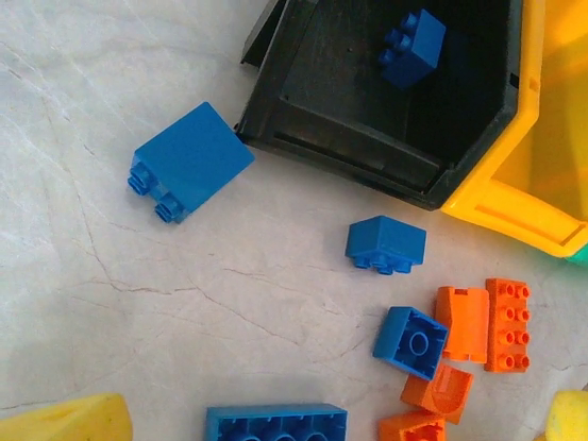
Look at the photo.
The left/right gap between the gripper fingers and the larger blue lego located at column 409, row 58 measures 0.044 m right.
The image puts the orange lego located at column 508, row 314 at a depth of 0.286 m.
The arm's lateral step to align the jaws with the orange lego located at column 508, row 314 is 0.120 m right.
